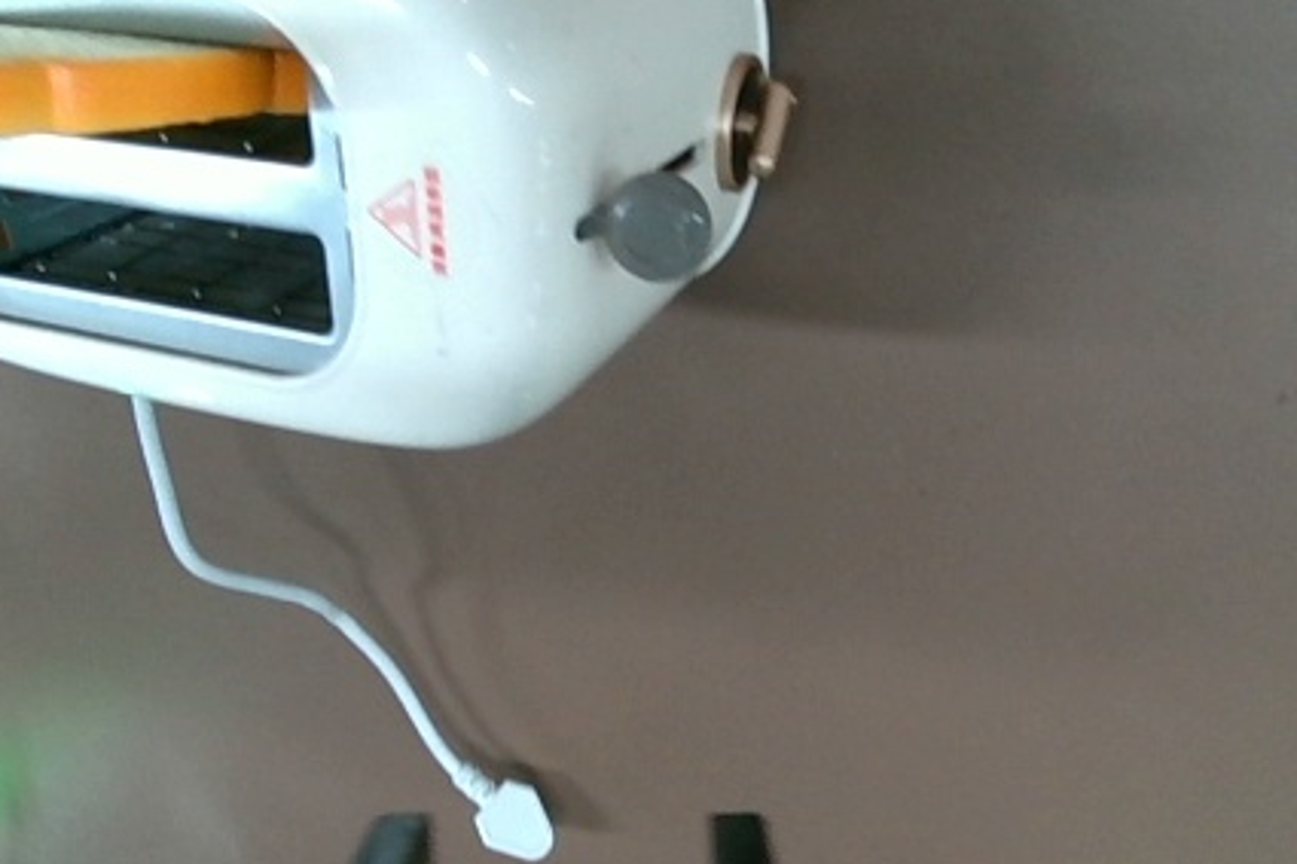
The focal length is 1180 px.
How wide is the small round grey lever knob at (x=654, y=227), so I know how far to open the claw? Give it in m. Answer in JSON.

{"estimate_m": 0.023}

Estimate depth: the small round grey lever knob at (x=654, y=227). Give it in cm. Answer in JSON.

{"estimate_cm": 25.8}

